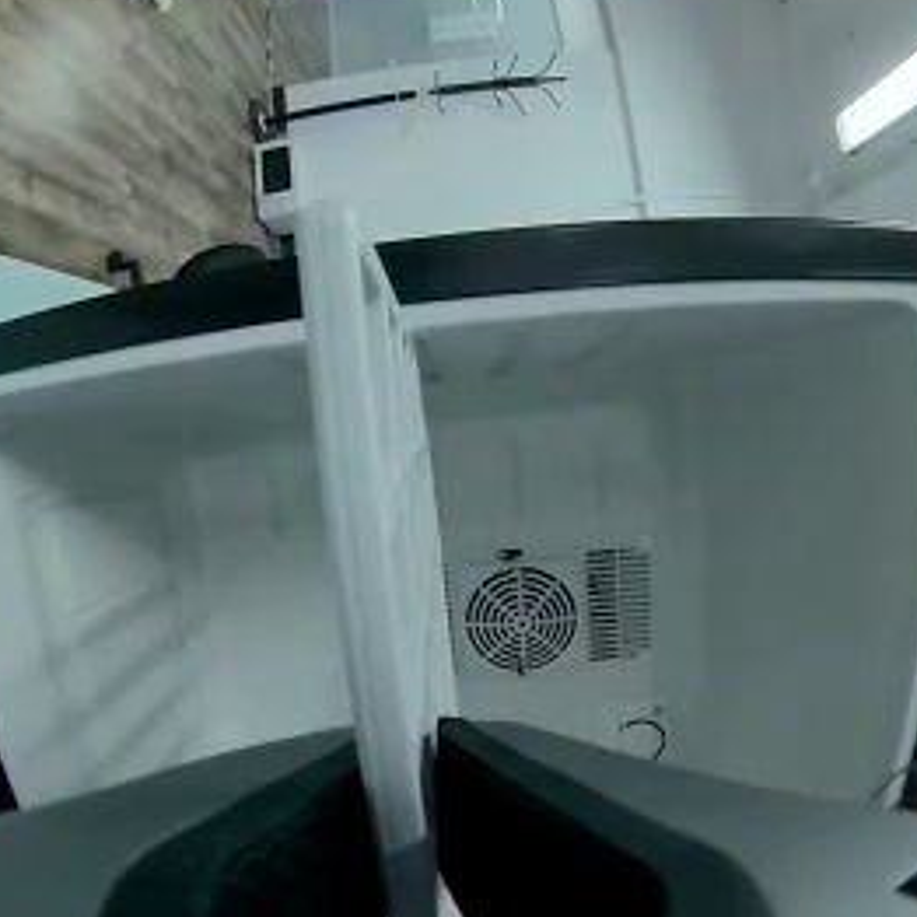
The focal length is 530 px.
Operator: How broad is the fan vent at <519, 621> (inches)?
Robot: Roughly 3.2 inches.
Operator: Depth estimate for the fan vent at <519, 621>, please. I need it in inches.
Robot: The depth is 14.9 inches.
Operator: If I'm looking through this camera, how far away is the ceiling strip light at <862, 117> (inches)?
Robot: Depth: 62.8 inches.
